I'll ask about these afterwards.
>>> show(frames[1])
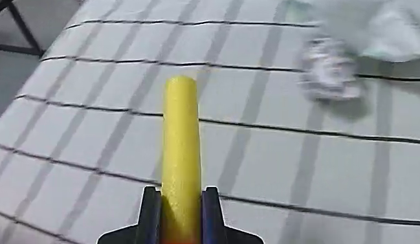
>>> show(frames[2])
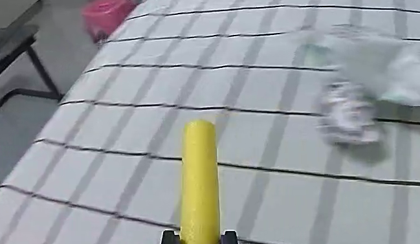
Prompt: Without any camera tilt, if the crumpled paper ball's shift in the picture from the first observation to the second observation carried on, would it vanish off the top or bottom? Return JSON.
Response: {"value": "bottom"}

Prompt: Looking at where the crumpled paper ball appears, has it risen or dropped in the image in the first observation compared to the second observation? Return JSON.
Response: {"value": "risen"}

